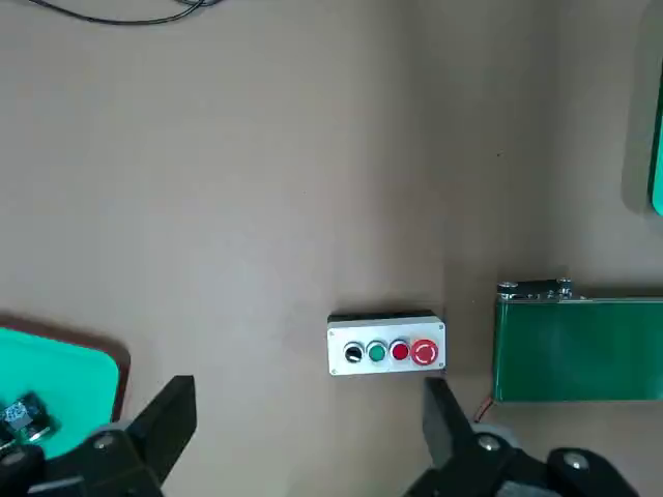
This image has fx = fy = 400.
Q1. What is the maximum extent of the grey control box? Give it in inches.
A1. 6.7 inches

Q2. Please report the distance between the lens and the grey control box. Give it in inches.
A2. 22.7 inches

